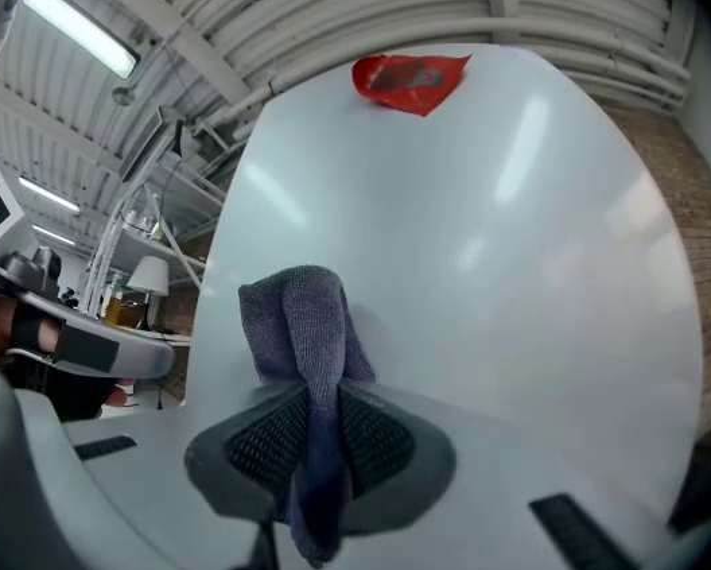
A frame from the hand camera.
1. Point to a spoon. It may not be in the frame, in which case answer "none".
none
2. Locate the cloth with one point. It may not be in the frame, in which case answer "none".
(306, 334)
